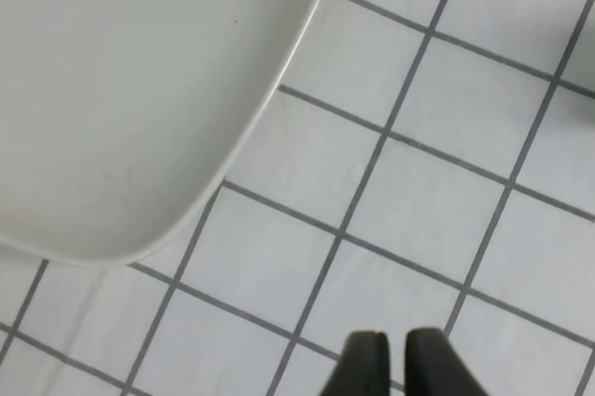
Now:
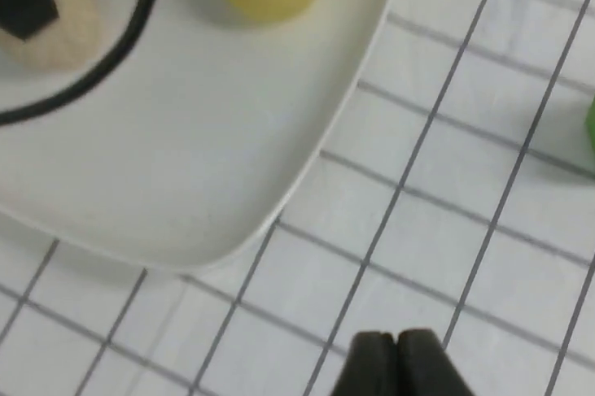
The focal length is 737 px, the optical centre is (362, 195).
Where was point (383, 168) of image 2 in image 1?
[363, 107]
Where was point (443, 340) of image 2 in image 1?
[447, 334]
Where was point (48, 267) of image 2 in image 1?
out of view
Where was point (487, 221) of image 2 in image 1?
[502, 179]
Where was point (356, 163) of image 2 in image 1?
[329, 97]
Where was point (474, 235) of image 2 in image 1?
[486, 198]
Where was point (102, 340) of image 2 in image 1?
[8, 328]
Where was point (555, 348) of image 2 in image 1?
[588, 341]
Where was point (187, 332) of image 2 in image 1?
[114, 321]
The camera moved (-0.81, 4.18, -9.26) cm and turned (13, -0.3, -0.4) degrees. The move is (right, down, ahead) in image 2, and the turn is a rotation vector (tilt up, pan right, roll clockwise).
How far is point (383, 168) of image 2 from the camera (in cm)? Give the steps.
In image 1: (363, 107)
Lens distortion: small
Corrected for the turn = (363, 107) rotated by (-13, 0.3, 0.4) degrees = (367, 275)
Disparity in y = 275 - 168 = 107 px
Pixels from centre = 275 - 195 = 80 px
Depth = (focal length × move down - pixels from centre × move ahead) / disparity = (737 × 4.18 - 80 × (-9.26)) / 107 = (3080.66 - (-740.8)) / 107 = 3821.46 / 107 = 35.7 cm
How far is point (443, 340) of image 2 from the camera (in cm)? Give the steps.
In image 1: (447, 334)
Lens distortion: small
Corrected for the turn = (447, 334) rotated by (-13, 0.3, 0.4) degrees = (456, 519)
Disparity in y = 519 - 340 = 179 px
Pixels from centre = 519 - 195 = 324 px
Depth = (focal length × move down - pixels from centre × move ahead) / disparity = (737 × 4.18 - 324 × (-9.26)) / 179 = (3080.66 - (-3000.24)) / 179 = 6080.9 / 179 = 34.0 cm
